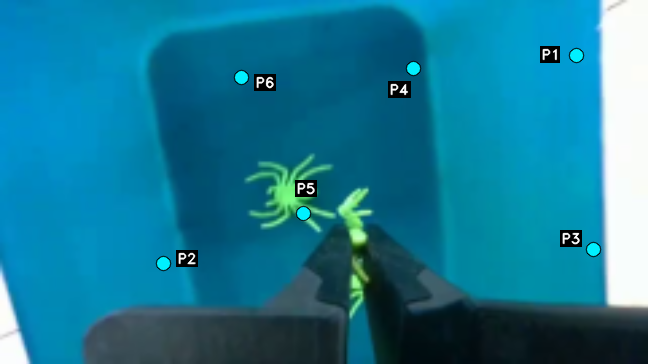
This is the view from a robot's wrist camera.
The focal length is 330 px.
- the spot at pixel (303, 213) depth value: 13.1cm
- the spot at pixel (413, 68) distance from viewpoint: 12.8cm
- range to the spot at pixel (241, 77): 12.2cm
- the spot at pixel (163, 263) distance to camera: 12.8cm
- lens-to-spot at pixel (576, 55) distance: 13.4cm
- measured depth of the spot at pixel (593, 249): 14.6cm
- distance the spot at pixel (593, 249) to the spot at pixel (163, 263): 18.5cm
